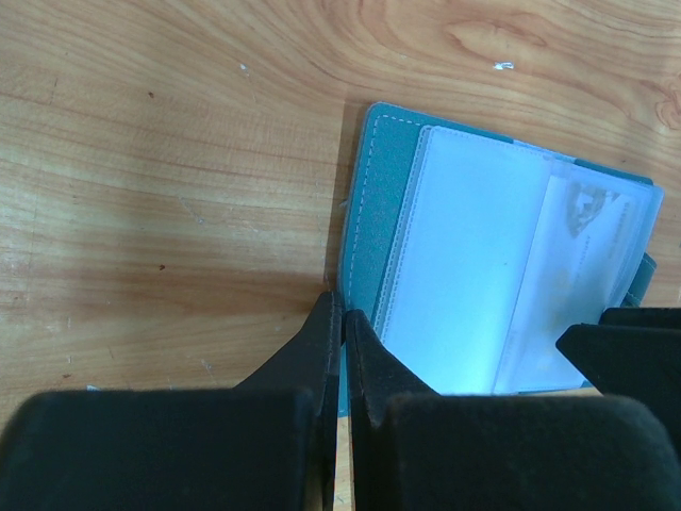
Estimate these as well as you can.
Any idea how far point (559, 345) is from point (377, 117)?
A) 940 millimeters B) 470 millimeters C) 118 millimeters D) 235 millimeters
C
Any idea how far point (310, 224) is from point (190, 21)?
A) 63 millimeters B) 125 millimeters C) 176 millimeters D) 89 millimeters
A
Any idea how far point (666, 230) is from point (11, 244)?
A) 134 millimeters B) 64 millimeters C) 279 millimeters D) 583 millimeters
C
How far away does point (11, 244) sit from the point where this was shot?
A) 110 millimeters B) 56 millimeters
A
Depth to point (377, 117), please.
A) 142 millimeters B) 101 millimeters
A
